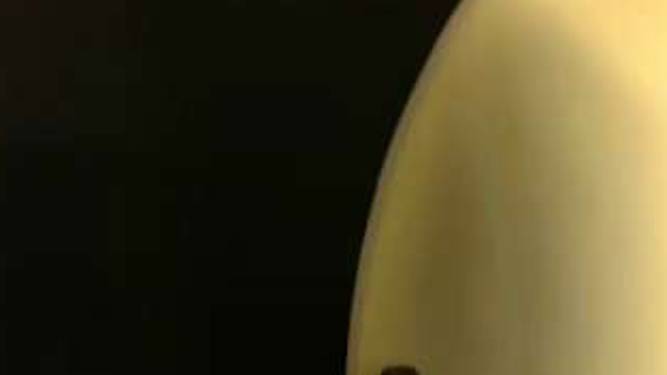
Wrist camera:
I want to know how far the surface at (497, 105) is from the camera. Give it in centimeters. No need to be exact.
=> 10 centimeters.
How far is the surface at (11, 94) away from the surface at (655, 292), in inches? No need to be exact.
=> 4 inches.
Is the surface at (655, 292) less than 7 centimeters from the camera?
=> No.
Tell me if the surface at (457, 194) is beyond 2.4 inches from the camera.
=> Yes.
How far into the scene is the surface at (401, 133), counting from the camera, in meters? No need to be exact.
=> 0.10 meters.
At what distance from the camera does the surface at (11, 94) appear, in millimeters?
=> 96 millimeters.
